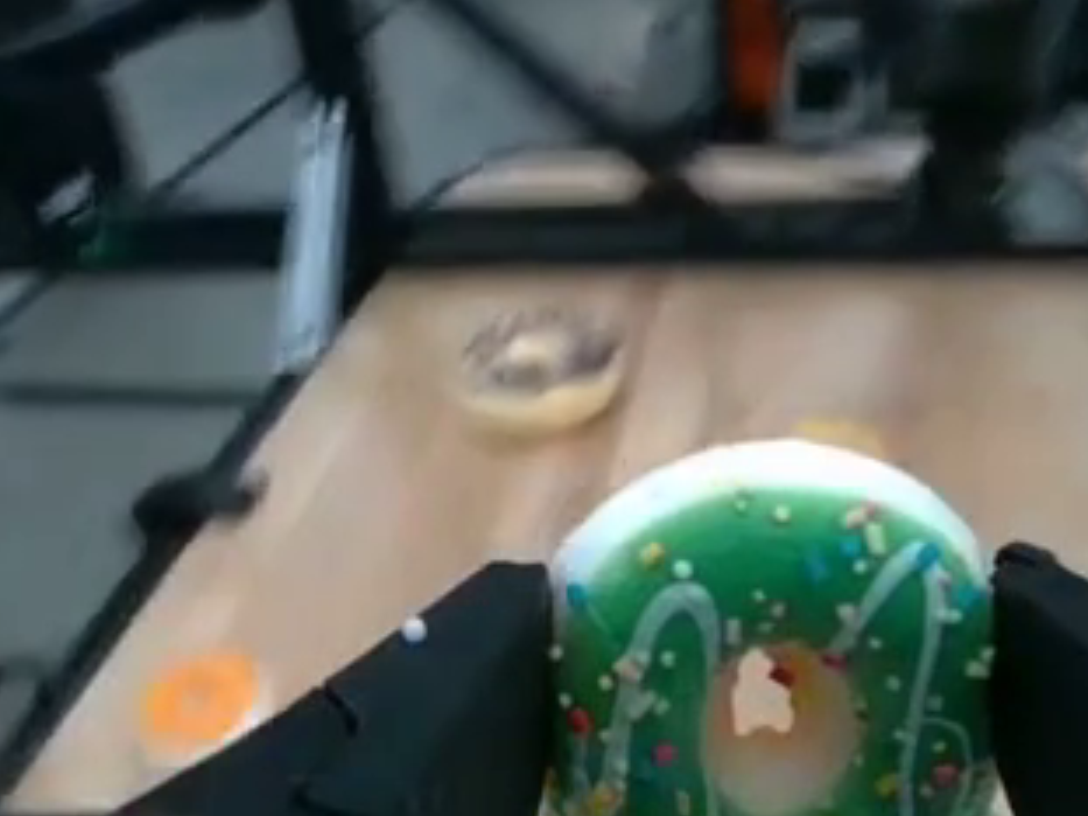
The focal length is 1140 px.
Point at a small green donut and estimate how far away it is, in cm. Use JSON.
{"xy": [778, 562], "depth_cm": 9.1}
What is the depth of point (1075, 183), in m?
0.674
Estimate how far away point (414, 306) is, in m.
0.688
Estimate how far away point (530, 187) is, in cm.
77.2
